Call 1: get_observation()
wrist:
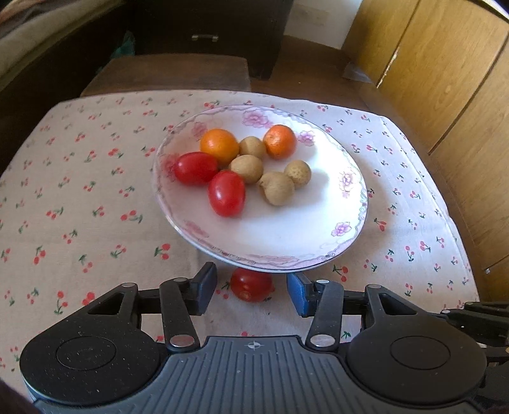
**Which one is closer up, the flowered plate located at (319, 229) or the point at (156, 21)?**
flowered plate located at (319, 229)

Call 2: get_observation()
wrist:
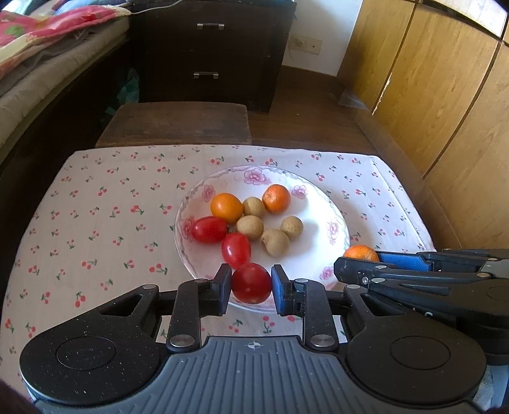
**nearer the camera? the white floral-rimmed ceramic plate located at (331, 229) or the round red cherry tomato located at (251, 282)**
round red cherry tomato

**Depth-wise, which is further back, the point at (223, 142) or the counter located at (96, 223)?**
point at (223, 142)

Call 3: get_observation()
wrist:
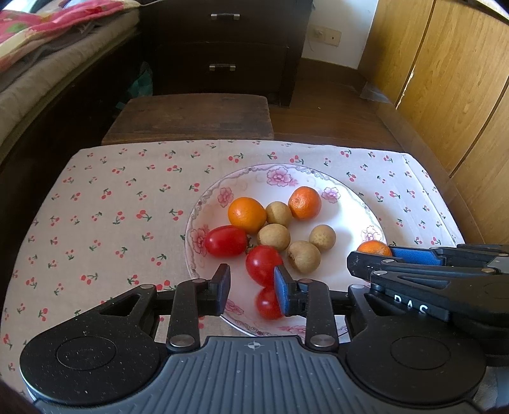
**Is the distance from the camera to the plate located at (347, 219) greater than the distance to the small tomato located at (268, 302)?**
Yes.

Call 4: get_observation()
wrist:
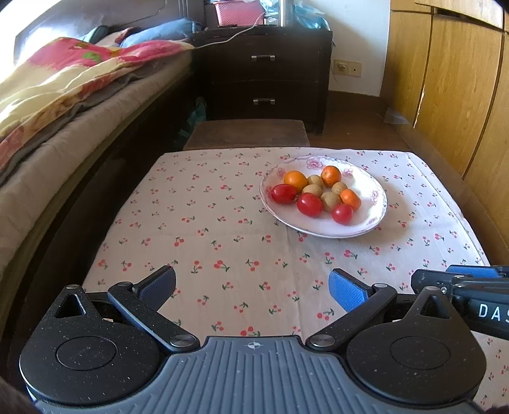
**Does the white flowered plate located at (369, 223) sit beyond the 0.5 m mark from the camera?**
No.

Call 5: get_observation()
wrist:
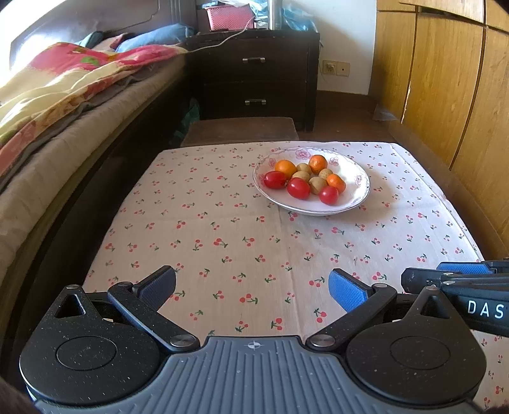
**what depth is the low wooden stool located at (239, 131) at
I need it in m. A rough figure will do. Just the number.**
0.56

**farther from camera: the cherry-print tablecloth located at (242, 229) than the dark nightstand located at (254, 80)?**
No.

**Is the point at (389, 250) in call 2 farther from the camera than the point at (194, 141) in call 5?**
No.

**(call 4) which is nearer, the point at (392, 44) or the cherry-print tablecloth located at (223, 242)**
cherry-print tablecloth located at (223, 242)

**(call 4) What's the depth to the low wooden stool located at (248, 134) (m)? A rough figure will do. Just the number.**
0.53

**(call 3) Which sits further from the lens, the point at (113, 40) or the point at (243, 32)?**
point at (243, 32)

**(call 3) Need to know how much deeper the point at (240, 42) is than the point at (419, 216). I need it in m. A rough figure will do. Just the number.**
0.38

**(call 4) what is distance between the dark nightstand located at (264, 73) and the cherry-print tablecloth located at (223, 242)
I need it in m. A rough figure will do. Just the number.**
0.83

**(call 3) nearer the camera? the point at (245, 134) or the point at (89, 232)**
point at (89, 232)

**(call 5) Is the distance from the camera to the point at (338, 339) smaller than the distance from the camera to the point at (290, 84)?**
Yes.

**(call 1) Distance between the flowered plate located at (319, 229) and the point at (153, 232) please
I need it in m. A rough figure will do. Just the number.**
0.14

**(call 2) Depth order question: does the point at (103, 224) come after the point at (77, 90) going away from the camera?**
No.

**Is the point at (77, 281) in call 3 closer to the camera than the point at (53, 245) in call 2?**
Yes.

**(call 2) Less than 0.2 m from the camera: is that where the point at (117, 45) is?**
No.

